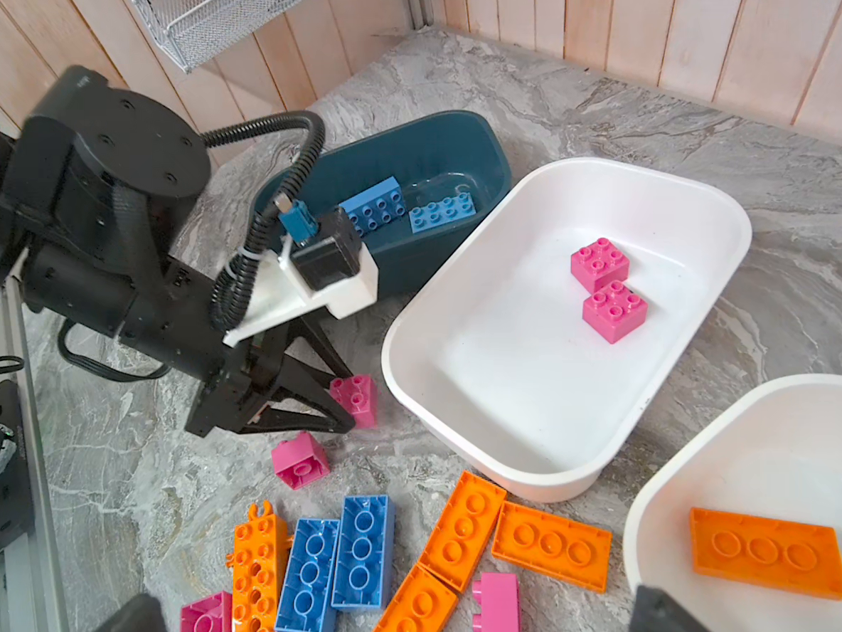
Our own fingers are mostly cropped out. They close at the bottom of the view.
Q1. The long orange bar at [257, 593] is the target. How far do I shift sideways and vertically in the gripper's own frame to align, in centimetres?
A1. Left: 8.6 centimetres, then down: 19.0 centimetres.

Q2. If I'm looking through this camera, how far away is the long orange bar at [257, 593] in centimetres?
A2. 31.3 centimetres.

